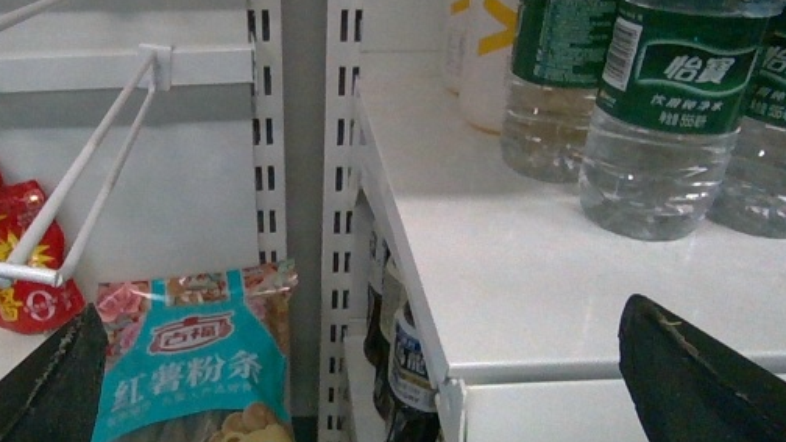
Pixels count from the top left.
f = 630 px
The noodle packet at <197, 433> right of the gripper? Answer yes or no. No
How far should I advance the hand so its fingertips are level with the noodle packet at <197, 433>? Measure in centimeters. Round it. ~23 centimeters
